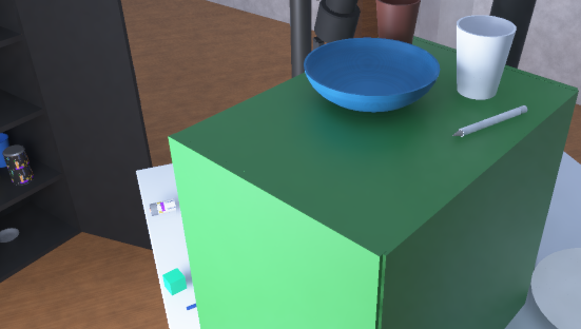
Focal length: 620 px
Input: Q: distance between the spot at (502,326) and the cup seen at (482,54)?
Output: 48.4 cm
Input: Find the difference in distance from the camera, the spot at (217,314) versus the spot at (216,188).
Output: 15.3 cm
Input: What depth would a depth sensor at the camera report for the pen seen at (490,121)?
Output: 74.7 cm
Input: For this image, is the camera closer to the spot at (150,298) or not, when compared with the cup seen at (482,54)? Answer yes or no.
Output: no
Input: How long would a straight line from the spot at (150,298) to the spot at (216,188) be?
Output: 143.3 cm
